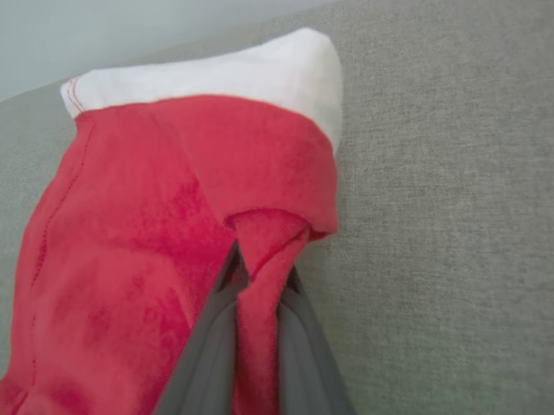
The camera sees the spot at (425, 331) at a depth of 112 millimetres.
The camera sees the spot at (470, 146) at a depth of 134 millimetres.
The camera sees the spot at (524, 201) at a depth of 117 millimetres.
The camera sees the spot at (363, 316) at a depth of 122 millimetres.
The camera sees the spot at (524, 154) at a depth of 124 millimetres.
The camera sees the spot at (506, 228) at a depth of 115 millimetres.
